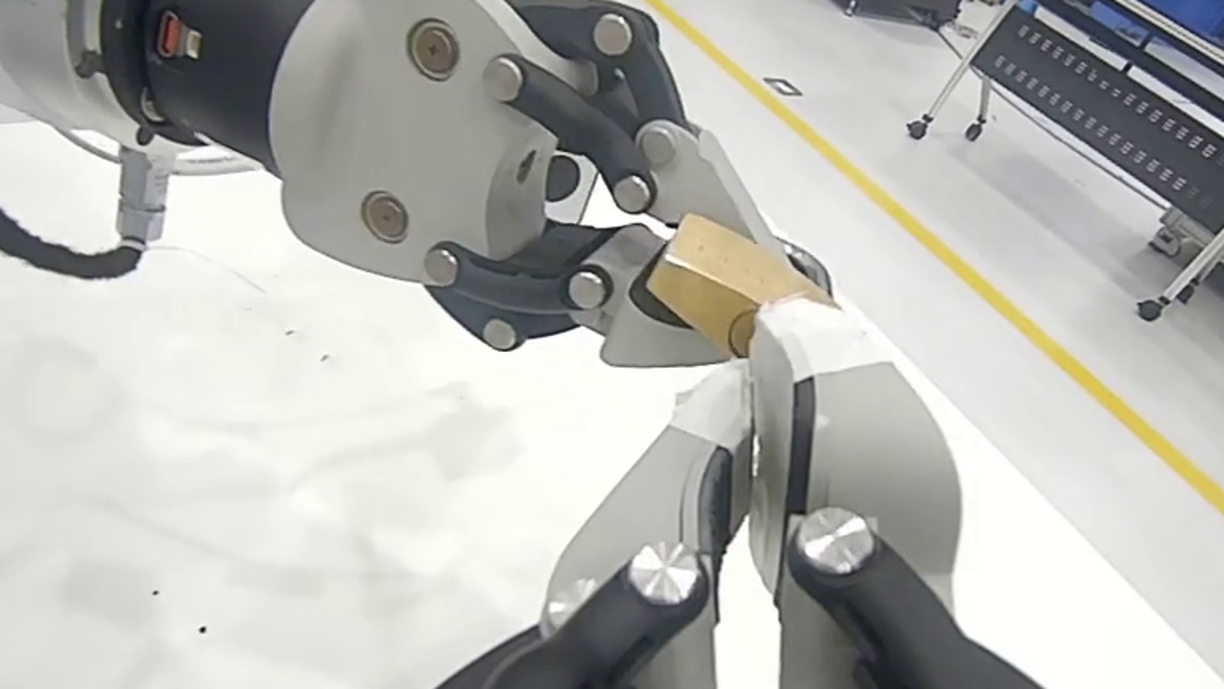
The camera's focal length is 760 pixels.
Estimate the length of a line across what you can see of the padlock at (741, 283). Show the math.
True size ≈ 2.3 cm
Edge pixels: (708, 336), (763, 249)
Size in pixels = sqrt((763 - 708)^2 + (336 - 249)^2) = 103 px
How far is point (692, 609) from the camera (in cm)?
8.6
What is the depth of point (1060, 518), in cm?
46.1
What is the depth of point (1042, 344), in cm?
200.8
